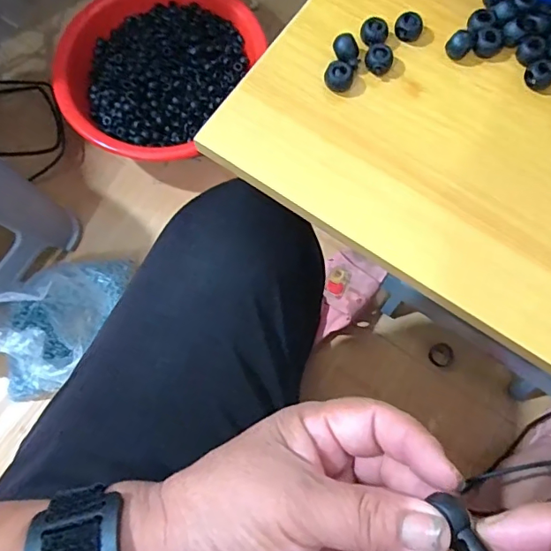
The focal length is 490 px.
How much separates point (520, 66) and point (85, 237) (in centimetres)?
70.2

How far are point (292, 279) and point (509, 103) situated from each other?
0.18 m

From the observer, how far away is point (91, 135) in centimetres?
75.3

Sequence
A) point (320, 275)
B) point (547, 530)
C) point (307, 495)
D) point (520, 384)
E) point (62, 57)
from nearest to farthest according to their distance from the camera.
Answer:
point (547, 530) → point (307, 495) → point (320, 275) → point (520, 384) → point (62, 57)

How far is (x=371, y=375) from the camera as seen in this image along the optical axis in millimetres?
784

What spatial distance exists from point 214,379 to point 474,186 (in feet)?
0.67

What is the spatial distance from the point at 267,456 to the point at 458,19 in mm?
299

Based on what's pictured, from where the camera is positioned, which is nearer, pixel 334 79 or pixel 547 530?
pixel 547 530

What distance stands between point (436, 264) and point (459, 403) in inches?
21.66

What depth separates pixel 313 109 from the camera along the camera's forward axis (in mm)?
310

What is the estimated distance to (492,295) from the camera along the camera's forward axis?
0.913ft

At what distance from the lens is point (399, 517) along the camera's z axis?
17.5 cm

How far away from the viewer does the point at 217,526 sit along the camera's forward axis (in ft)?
0.61

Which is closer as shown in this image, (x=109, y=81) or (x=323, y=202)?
(x=323, y=202)

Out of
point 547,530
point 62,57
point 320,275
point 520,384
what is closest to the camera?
point 547,530

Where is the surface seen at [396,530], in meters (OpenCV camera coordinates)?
(0.043, 0.089, 0.173)

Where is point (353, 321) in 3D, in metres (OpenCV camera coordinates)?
(0.121, 0.072, 0.764)

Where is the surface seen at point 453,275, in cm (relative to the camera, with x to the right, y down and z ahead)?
(10.2, 0.0, 28.0)

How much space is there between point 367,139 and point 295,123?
4.6 cm

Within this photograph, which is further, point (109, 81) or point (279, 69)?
point (109, 81)

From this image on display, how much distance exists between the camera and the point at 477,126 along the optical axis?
299 mm

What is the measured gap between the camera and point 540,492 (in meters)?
0.58

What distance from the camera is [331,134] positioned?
30.7 cm
